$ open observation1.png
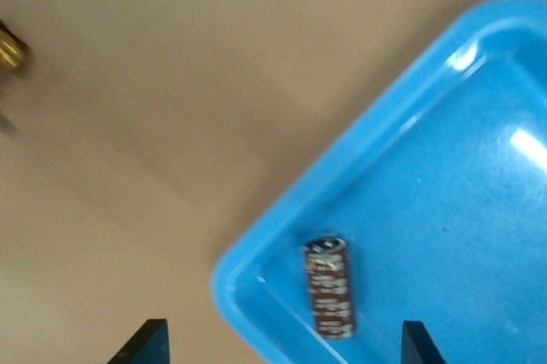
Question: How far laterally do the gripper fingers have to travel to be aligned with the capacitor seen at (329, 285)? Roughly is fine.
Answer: It comes to 2 cm right.

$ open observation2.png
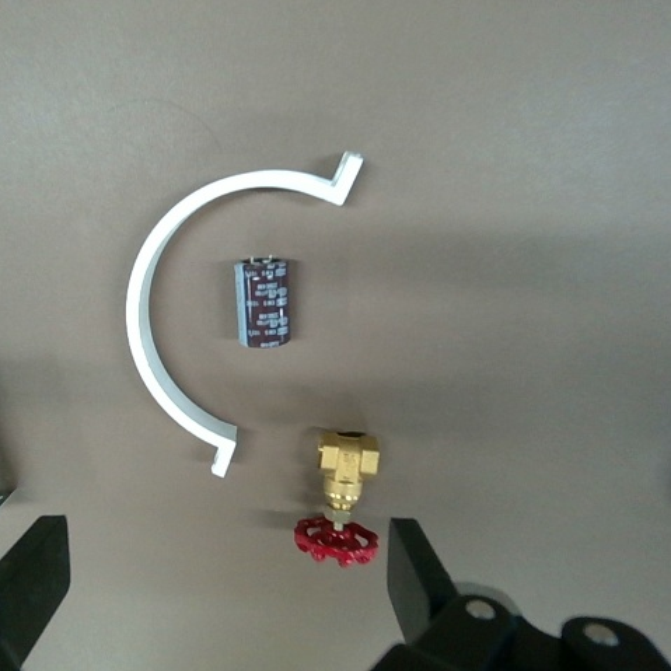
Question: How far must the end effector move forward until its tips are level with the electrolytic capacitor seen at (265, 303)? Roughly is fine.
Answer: The electrolytic capacitor seen at (265, 303): 13 cm.

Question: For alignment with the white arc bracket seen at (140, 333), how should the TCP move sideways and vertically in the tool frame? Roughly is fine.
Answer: It needs 6 cm left and 5 cm up.

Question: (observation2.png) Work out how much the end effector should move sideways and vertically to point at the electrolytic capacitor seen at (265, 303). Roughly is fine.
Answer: Just 1 cm right and 7 cm up.

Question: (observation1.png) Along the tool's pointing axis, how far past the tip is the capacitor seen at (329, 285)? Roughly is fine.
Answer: Something like 8 cm.

